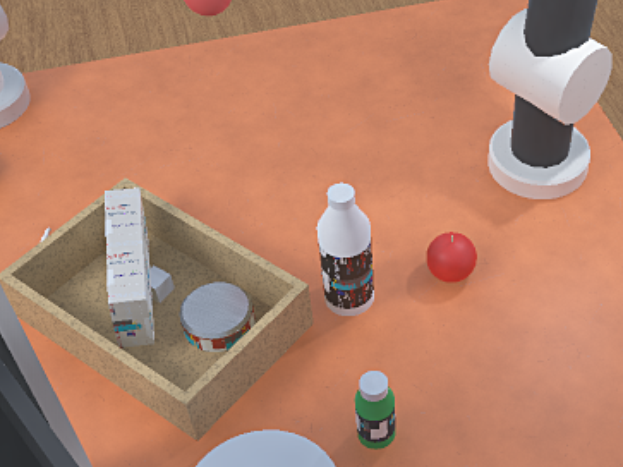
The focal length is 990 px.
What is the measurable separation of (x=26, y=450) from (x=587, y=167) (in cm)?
96.6

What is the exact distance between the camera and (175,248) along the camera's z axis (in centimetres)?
130.9

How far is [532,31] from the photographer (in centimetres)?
118.2

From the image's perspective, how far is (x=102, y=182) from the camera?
140.7 cm

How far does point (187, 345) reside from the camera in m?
1.20

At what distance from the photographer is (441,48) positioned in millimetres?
1558

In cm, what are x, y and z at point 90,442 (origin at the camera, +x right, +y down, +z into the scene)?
(-24.1, 23.0, 112.9)

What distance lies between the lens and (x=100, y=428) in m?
1.14

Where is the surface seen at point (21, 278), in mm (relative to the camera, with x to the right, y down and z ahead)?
(-337, 54, 1222)

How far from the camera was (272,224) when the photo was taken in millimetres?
1330

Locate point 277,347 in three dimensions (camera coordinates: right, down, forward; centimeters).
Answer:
(-3.9, 13.3, 116.6)

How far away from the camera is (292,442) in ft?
3.56

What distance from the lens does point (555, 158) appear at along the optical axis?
130.5 centimetres
